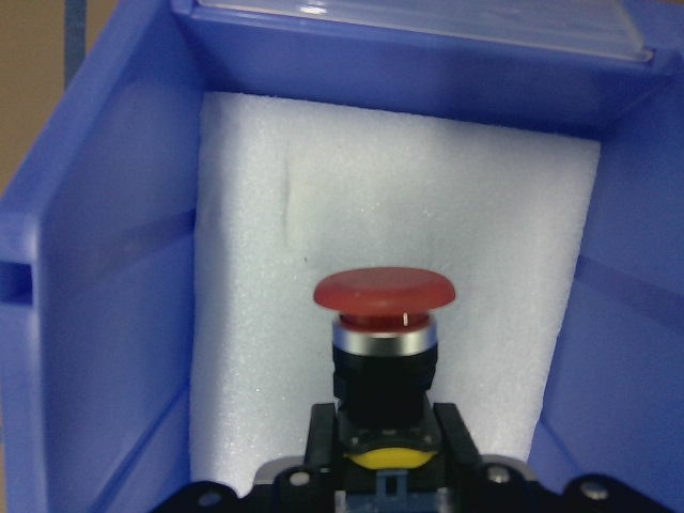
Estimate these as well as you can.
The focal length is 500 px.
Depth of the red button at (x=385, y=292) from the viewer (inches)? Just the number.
5.5

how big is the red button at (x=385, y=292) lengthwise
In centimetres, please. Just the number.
4.1

